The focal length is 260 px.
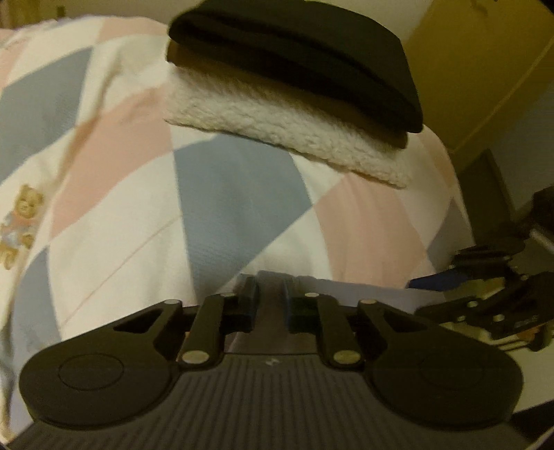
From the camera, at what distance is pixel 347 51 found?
0.485 feet

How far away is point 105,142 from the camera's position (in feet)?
0.630

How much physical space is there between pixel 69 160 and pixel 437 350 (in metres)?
0.274

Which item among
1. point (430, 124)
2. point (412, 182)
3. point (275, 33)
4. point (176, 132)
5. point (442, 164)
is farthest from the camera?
point (430, 124)

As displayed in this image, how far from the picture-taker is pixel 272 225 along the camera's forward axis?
199 mm

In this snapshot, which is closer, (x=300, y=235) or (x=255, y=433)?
(x=255, y=433)

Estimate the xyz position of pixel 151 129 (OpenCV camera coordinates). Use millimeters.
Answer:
(-112, -85, 211)

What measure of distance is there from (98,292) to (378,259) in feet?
0.735

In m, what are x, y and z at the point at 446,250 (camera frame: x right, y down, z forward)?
(0.178, 0.030, 0.219)

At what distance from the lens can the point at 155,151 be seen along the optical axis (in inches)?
7.77

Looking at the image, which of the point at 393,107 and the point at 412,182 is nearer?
the point at 393,107

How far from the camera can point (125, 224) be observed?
16.3 centimetres

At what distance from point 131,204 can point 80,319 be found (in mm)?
92

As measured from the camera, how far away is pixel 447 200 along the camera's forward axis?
261mm

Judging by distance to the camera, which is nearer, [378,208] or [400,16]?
[378,208]

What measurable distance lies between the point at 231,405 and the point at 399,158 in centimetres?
24.8

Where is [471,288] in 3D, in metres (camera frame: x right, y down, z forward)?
(0.201, 0.068, 0.197)

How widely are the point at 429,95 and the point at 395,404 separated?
1182 mm

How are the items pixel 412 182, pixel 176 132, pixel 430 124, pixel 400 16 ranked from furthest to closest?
pixel 430 124, pixel 400 16, pixel 412 182, pixel 176 132

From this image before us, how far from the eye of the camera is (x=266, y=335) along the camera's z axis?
146 millimetres

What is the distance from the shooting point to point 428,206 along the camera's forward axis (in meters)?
0.246

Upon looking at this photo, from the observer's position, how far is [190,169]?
198 millimetres
